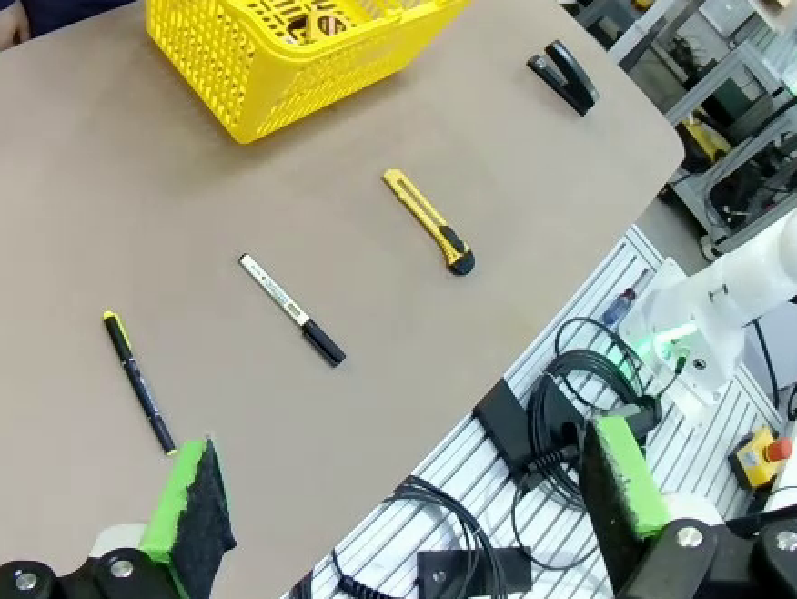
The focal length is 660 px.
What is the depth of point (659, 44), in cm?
280.9
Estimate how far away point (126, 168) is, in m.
0.620
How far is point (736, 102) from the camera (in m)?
2.558
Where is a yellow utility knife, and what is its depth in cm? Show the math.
Position in the image: (461, 261)
Endpoints: (394, 170), (468, 271)
Apparent size = sqrt((468 - 394)**2 + (271 - 170)**2) = 125 px
Actual size ~ 14.1 cm
Distance from the camera = focal length * actual size / apparent size = 660 * 14.1 / 125 = 74.4 cm
